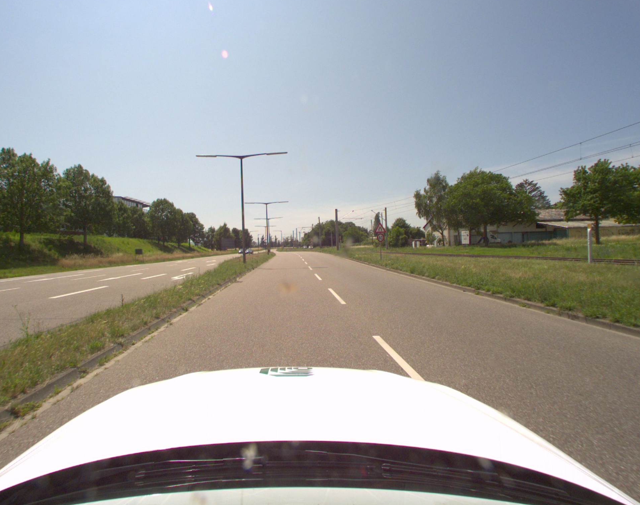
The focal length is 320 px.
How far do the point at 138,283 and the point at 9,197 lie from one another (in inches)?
1054

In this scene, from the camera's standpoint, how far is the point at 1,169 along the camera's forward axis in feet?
86.3

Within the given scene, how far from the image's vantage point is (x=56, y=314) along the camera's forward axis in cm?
693

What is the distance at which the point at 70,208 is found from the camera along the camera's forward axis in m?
37.7

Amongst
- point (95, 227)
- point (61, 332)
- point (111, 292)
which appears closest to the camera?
point (61, 332)

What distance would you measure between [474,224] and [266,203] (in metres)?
34.4

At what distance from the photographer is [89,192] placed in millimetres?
37060

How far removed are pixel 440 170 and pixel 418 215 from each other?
7.76 m

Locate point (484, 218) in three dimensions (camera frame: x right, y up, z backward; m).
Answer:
(23.47, 4.93, -50.36)

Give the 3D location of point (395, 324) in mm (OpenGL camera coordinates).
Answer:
(1336, -1308, -6198)

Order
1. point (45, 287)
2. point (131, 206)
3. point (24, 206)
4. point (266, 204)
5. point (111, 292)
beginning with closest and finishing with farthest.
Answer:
point (111, 292), point (45, 287), point (24, 206), point (266, 204), point (131, 206)

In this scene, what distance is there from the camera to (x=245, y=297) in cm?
943

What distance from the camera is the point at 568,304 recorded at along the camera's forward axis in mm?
7248

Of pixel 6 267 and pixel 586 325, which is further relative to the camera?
pixel 6 267

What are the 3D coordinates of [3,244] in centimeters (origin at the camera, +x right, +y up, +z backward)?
(-3178, 76, -2878)

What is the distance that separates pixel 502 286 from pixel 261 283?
27.0ft

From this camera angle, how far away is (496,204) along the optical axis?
47941 millimetres

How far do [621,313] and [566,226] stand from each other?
2692 inches

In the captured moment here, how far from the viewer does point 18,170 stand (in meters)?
27.1

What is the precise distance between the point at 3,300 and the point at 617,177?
53.1 meters

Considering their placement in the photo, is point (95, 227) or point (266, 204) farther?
point (266, 204)

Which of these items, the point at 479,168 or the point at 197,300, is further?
the point at 479,168

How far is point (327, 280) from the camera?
13.7 meters
